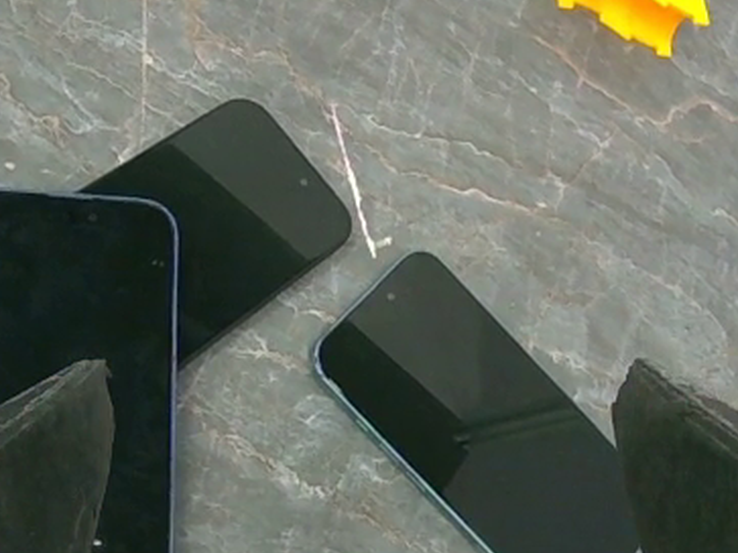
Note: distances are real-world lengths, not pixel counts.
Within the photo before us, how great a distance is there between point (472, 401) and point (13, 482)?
0.241m

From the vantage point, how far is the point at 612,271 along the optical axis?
0.390m

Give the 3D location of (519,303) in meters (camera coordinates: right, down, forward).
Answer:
(0.063, 0.011, 0.366)

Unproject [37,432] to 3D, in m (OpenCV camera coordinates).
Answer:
(-0.043, 0.020, 0.115)

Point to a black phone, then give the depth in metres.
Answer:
[216, 204], 0.323 metres

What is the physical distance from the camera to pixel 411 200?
0.364 m

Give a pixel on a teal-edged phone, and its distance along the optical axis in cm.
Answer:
(480,427), 33.0 cm

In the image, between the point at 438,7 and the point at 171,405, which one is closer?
the point at 171,405

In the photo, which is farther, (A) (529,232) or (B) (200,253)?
(A) (529,232)

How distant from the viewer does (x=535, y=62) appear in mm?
415

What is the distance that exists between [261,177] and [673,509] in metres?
0.238

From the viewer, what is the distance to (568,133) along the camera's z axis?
16.07 inches

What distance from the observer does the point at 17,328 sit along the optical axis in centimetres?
27.5

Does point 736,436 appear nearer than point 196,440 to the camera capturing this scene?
Yes

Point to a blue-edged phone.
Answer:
(51, 295)

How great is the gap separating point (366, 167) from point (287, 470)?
0.420ft

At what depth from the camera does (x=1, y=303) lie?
0.903 ft

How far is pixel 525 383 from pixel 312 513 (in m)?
0.098

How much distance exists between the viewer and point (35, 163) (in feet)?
1.025

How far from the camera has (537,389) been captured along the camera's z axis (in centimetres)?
34.5
